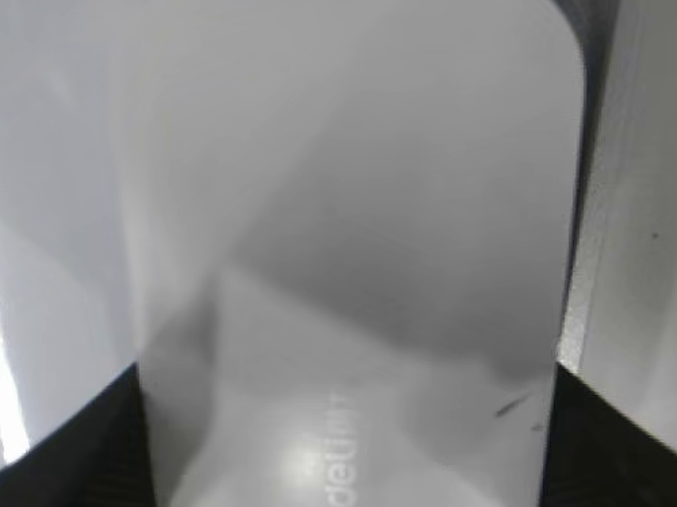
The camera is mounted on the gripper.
greater camera distance (the point at <570, 296>, the eraser @ <345, 226>): the point at <570, 296>
the point at <417, 262>–the eraser @ <345, 226> distance: 1cm
lens-to-point at <224, 95> distance: 9cm
the point at <343, 375> → the point at <224, 95> length: 4cm
the point at <215, 394> camera range: 10cm
depth of the point at <263, 66>: 8cm
